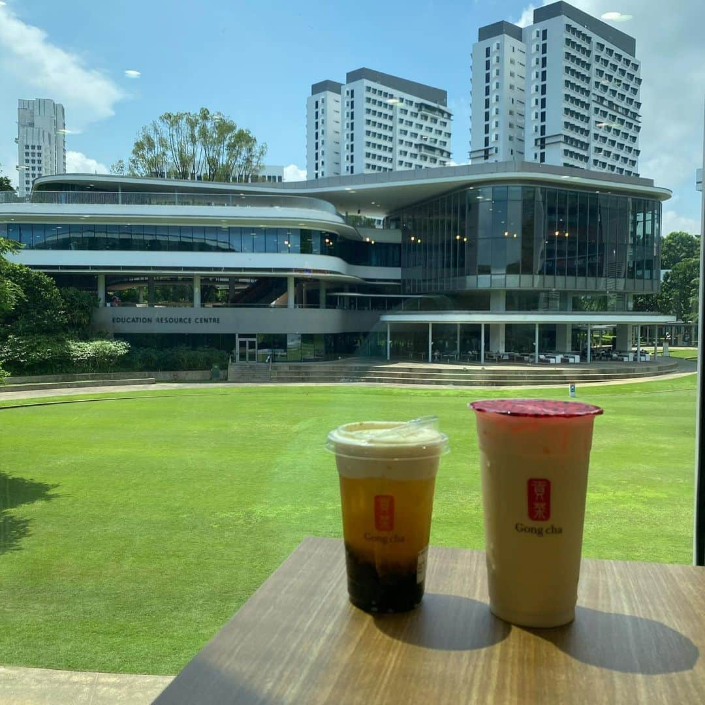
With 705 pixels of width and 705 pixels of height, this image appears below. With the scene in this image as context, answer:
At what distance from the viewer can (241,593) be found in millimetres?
2168

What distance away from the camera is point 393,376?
7.91 meters

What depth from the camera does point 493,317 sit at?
550 inches

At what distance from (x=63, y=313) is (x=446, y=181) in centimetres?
873

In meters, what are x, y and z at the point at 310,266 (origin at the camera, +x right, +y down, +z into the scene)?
(-0.97, -1.98, 15.17)

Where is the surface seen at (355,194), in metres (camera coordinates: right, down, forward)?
(0.08, -4.12, 17.31)

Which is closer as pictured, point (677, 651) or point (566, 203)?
point (677, 651)

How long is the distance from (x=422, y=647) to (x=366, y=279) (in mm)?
17943

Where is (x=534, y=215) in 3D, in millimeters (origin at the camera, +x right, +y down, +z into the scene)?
(4122, -3101, 15008)

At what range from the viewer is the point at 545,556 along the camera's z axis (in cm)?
64

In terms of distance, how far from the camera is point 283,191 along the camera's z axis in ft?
55.5

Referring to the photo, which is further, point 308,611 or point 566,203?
point 566,203

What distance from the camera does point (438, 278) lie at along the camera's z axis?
17078mm

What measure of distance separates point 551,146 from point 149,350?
10.8m

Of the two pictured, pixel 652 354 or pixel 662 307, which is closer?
pixel 662 307

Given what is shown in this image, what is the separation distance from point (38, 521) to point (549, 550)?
269 centimetres

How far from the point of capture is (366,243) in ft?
60.8

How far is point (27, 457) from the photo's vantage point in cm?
383

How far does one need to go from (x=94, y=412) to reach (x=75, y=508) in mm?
2986

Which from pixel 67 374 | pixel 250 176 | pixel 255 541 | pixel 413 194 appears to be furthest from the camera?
pixel 413 194

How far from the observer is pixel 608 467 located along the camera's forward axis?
8.54 feet

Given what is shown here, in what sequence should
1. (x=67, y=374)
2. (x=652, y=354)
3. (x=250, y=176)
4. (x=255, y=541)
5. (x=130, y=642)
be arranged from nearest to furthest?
(x=130, y=642)
(x=255, y=541)
(x=652, y=354)
(x=67, y=374)
(x=250, y=176)

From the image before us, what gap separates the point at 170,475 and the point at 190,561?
3.73 ft
